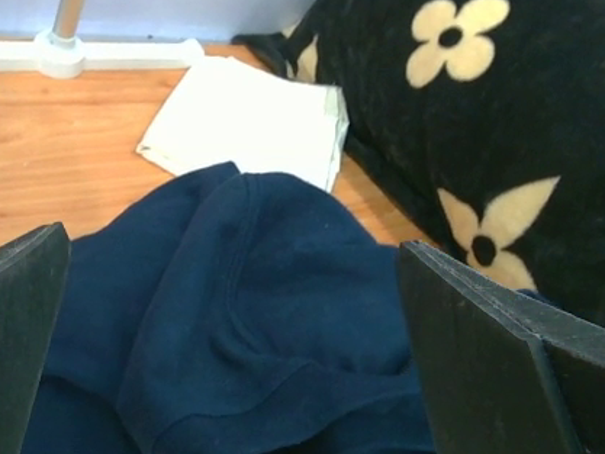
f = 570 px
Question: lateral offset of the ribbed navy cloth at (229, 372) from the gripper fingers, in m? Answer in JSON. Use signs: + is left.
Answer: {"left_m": 0.001}

